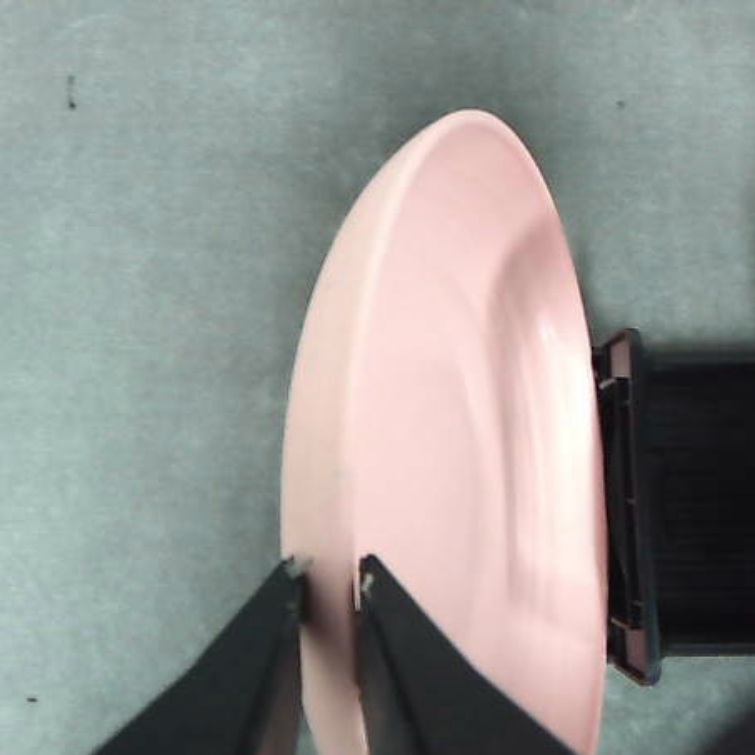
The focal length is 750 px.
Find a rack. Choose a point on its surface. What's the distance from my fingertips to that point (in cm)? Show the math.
Where the fingertips would meet: pixel (336, 582), depth: about 12.3 cm
Rack: pixel (727, 502), depth: about 29.5 cm
Forward = object depth - fingertip depth = 29.5 - 12.3 = 17.2 cm
Right of the fingertips: about 15.3 cm
Down from the fingertips: about 1.0 cm
Straight-line distance = sqrt(forward^2 + right^2 + down^2) = sqrt(17.2^2 + 15.3^2 + 1.0^2) = 23.0 cm
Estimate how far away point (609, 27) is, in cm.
32.8
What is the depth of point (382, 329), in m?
0.166
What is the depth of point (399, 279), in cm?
17.4
